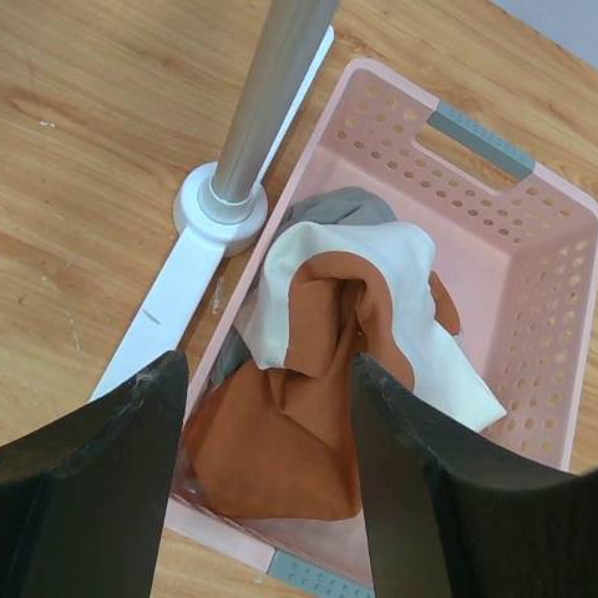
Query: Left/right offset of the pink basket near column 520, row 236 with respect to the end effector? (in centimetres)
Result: 18.3 cm right, more or less.
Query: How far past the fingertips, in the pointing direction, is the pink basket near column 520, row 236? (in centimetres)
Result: About 22.1 cm.
